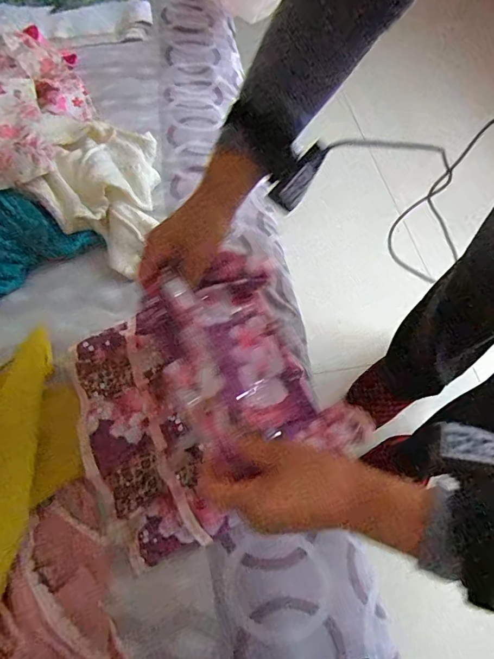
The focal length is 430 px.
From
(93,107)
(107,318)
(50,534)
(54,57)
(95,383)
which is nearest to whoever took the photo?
(50,534)

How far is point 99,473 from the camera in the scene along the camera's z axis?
437 millimetres

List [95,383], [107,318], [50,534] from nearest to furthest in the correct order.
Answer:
1. [50,534]
2. [95,383]
3. [107,318]

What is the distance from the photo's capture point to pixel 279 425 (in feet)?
1.255

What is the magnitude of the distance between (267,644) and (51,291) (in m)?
0.468

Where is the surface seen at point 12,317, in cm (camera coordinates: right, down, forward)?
(-29.9, -1.6, 54.8)

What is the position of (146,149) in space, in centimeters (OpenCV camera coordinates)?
(-14.6, -26.3, 62.9)

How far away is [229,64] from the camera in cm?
83.7

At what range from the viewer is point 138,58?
826mm

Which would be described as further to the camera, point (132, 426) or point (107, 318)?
point (107, 318)

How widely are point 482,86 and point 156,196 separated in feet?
1.448

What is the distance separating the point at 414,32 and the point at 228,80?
1.469 feet

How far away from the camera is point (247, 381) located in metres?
0.401

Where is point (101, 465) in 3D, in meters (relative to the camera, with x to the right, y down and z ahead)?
(-0.148, 0.138, 0.439)

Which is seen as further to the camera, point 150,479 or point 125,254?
point 125,254

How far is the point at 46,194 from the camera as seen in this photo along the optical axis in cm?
54.4

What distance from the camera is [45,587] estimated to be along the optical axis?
1.260 feet

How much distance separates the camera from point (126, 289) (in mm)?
568

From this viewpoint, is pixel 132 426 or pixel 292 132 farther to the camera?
pixel 132 426

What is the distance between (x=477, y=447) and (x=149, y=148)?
0.569 metres

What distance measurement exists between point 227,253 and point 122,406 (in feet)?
0.655

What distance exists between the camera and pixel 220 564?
1.362 ft

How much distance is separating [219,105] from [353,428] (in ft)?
2.041
